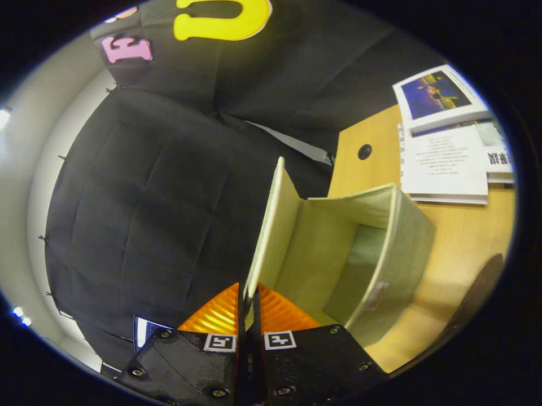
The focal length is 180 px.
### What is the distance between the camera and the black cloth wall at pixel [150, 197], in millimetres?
738 mm

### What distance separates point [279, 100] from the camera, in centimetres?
62.4 cm

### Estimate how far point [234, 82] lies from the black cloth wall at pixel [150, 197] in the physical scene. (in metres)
0.695 m

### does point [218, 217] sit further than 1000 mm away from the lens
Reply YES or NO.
NO

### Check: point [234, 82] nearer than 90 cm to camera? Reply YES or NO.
YES

